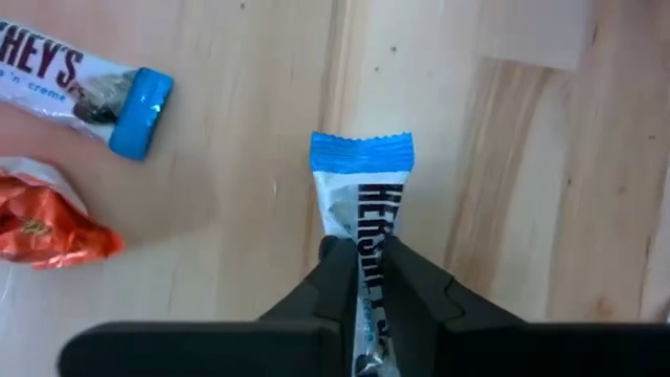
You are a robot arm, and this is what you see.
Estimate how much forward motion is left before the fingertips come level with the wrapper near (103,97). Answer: 26 mm
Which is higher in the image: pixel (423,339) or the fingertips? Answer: the fingertips
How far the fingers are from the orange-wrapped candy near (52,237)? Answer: 100 mm
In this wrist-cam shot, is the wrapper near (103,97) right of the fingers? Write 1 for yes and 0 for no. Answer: 0
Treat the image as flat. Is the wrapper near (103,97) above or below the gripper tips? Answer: above
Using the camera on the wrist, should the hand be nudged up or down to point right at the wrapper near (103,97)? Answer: up
